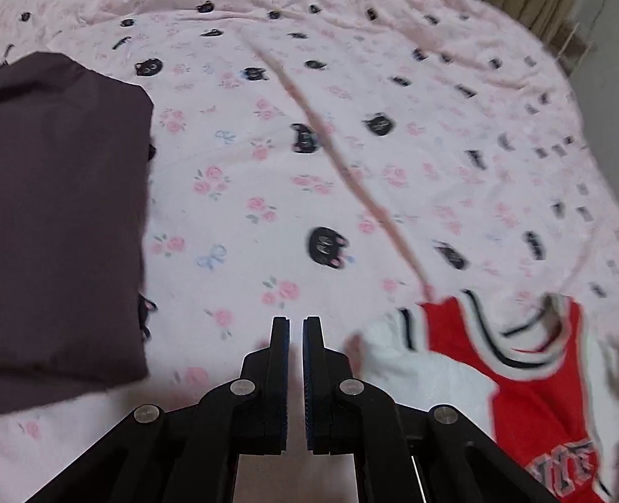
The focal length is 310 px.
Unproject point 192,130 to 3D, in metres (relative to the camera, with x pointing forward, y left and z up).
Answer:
(0.228, 0.096, 0.100)

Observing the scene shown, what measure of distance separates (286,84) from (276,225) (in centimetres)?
19.1

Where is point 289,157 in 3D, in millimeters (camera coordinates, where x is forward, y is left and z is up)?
(235, 15, 74)

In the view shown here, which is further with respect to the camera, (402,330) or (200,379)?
(402,330)

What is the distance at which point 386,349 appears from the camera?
0.14m

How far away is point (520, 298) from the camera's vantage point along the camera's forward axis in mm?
220

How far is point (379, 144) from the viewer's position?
0.28m

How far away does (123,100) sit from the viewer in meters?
0.15

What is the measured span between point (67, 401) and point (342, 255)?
7.14 inches

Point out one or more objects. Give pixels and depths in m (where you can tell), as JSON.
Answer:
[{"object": "folded dark purple garment", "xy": [24, 221]}, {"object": "pink cat-print bed", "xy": [389, 74], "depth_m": 0.380}]

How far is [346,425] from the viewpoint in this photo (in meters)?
0.07

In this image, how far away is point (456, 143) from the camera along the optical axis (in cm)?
31.5

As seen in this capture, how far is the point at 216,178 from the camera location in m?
0.21

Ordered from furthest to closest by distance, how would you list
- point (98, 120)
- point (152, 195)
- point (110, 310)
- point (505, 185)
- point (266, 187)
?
point (505, 185) > point (266, 187) > point (152, 195) > point (98, 120) > point (110, 310)

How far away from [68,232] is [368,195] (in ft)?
0.65

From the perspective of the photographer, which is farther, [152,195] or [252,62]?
[252,62]

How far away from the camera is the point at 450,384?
12.6 centimetres

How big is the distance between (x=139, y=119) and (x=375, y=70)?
13.35 inches
